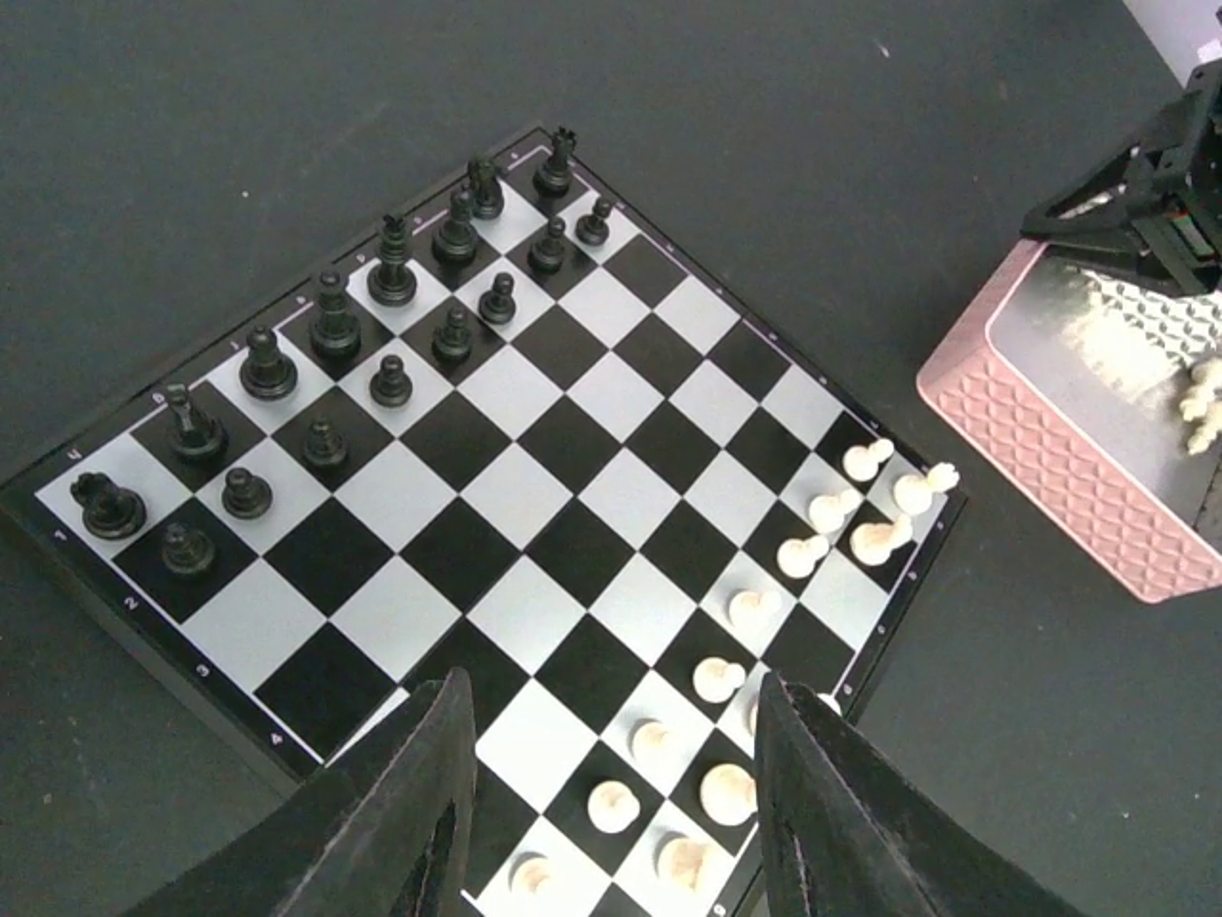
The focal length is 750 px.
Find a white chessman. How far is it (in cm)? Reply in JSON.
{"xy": [913, 491], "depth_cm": 33.5}
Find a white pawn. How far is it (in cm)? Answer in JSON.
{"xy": [863, 459], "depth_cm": 33.3}
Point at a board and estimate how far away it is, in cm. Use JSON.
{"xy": [545, 526], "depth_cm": 28.5}
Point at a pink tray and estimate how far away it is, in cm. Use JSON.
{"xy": [1058, 373], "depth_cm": 42.4}
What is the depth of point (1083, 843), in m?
0.32
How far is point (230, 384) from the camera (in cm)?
27.0
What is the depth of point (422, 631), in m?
0.26
